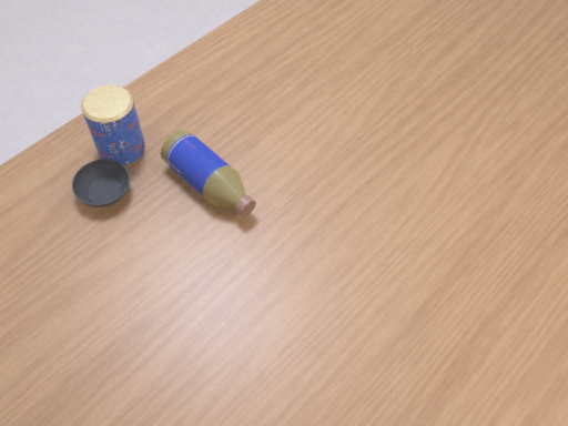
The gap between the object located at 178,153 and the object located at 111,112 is 42 mm.
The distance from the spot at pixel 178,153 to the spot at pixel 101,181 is 132 mm.
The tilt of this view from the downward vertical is 33°.
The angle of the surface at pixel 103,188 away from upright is 90°.
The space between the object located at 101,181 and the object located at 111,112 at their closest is 6 mm.
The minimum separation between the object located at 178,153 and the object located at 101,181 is 54 mm.
